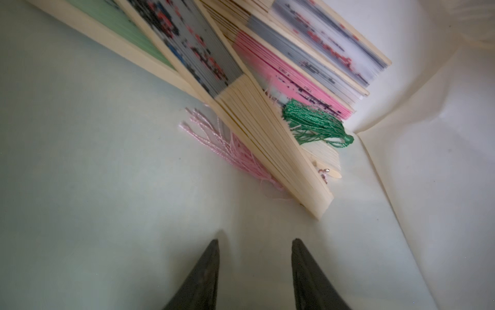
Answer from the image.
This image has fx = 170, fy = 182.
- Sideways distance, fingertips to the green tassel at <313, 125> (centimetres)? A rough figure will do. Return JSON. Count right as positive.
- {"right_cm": 6}
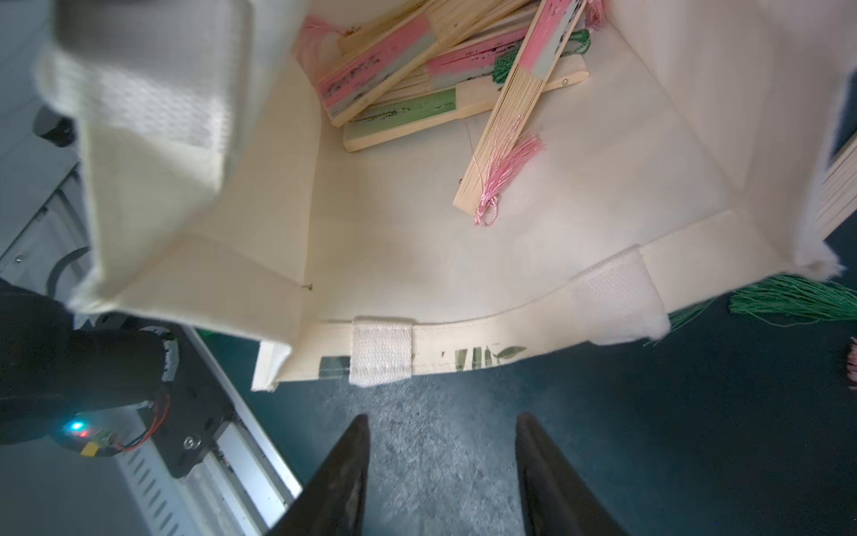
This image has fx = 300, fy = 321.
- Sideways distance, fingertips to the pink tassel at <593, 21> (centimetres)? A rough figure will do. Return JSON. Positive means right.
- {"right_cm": 12}
